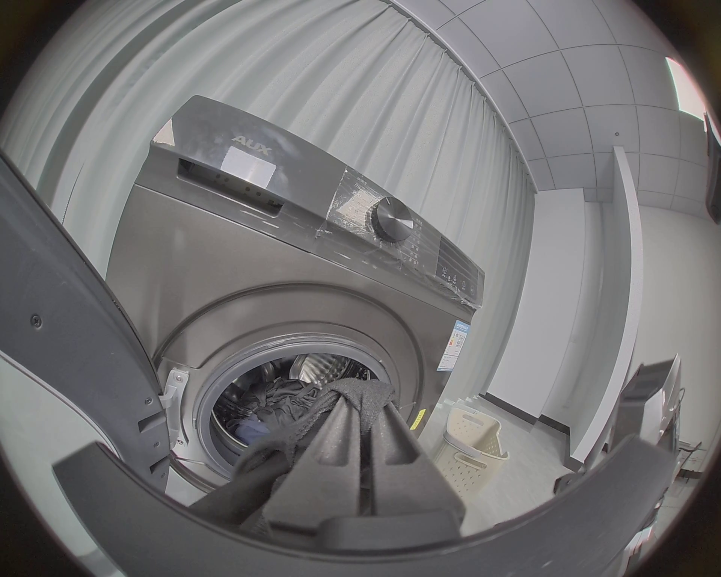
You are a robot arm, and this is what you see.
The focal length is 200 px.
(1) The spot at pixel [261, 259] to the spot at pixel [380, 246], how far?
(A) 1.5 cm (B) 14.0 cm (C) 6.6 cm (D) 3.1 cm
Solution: B
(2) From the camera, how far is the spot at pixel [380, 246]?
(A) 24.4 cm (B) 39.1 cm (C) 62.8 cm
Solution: A
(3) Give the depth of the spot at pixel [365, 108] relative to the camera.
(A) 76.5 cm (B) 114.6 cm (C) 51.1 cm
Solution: A
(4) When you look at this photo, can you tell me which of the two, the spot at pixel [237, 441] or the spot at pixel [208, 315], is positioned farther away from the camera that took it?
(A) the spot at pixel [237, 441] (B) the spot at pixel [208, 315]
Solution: A
